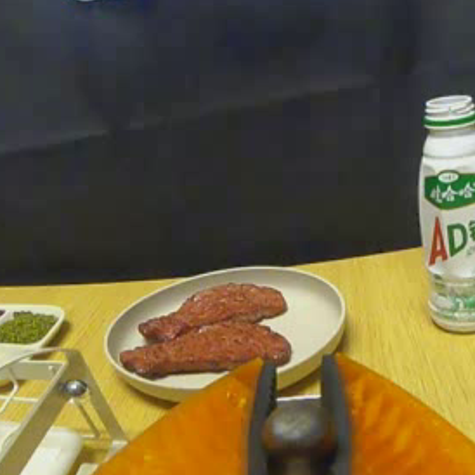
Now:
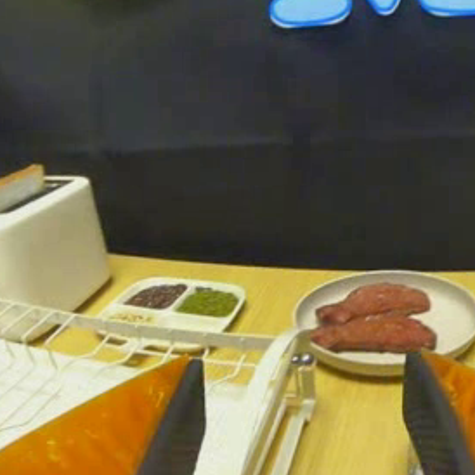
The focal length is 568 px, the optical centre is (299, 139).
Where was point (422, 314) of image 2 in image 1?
[274, 318]
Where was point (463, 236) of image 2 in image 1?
[327, 217]
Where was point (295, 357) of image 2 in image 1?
[61, 387]
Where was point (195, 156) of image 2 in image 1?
[6, 162]
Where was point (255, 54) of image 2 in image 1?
[63, 37]
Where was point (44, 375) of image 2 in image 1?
out of view
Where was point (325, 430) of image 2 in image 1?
out of view
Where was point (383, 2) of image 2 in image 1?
out of view
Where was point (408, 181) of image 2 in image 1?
[247, 159]
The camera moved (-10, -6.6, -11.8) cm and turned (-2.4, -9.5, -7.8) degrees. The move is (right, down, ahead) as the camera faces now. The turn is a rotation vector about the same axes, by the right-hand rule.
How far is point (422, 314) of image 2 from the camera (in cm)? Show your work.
In image 1: (274, 318)
Lens distortion: too large to triangulate
Estimated depth ≈ 61.5 cm
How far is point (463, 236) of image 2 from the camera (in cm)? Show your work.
In image 1: (327, 217)
Lens distortion: too large to triangulate
Estimated depth ≈ 74.1 cm
